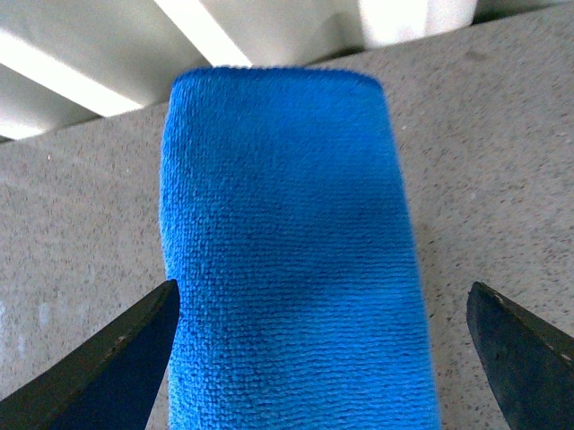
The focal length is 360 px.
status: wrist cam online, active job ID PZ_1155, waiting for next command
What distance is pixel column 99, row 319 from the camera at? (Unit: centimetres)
Pixel column 99, row 319 sits about 34.3cm away.

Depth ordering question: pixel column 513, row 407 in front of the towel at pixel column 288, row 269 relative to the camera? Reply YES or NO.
YES

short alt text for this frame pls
Blue cloth between gripper fingers

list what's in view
A blue cloth on a speckled grey surface, two dark gripper fingers at the sides, and a pale ridged surface at the top.

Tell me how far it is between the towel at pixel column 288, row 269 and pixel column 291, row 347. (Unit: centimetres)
That's roughly 2.8cm.

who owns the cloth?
Can't tell who owns it from a photo.

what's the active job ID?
The active job ID is PZ_1155.

